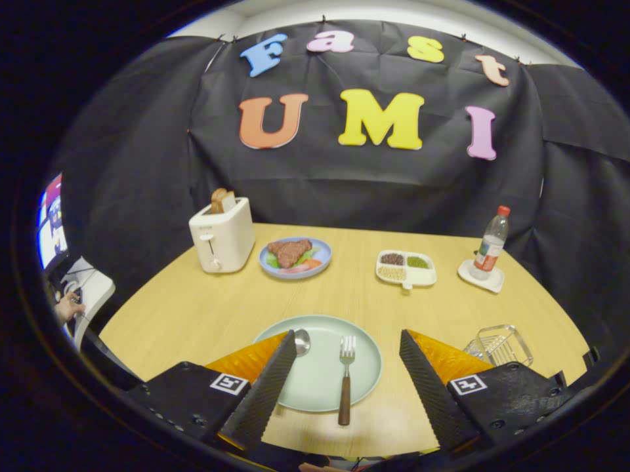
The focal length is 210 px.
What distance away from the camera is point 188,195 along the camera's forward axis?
0.883 metres

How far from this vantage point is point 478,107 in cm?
56.4

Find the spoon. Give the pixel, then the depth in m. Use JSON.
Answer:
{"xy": [302, 341], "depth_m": 0.309}

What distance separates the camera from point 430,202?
2.743ft

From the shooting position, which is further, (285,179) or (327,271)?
(285,179)

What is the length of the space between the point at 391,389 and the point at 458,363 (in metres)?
0.227

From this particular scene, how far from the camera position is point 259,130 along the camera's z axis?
0.819 meters

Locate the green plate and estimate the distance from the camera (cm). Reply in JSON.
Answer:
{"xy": [323, 387], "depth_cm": 22.6}

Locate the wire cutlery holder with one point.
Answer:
(499, 344)

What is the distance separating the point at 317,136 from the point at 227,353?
0.900 metres

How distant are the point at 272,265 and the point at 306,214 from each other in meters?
0.459

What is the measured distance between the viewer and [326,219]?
3.140 feet

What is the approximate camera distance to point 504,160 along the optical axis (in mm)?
628

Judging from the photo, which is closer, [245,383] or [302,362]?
[245,383]

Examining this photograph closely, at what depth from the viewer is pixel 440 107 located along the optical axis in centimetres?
63.9

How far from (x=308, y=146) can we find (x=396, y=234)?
0.563m

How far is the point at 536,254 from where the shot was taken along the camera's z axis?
0.610 meters

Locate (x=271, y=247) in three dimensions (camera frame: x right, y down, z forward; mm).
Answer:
(-127, 37, 601)

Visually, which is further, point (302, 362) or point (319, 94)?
point (319, 94)

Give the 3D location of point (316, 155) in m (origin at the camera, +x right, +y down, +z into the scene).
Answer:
(-0.006, -0.394, 0.851)
